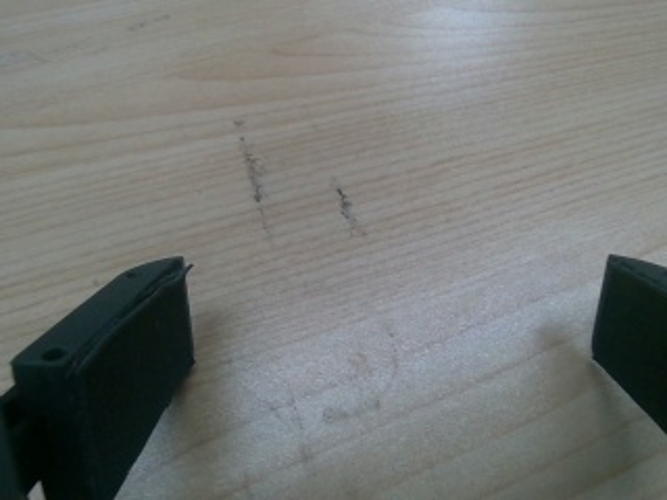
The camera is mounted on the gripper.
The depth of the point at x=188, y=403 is 98mm.
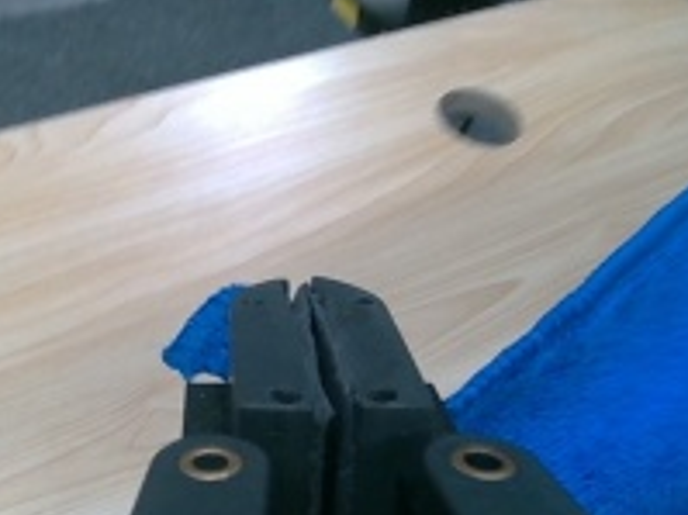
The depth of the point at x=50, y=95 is 1221mm.
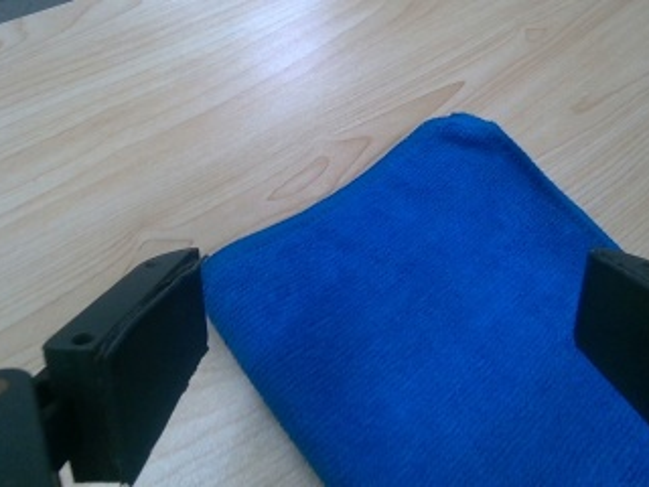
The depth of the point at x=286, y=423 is 146mm.
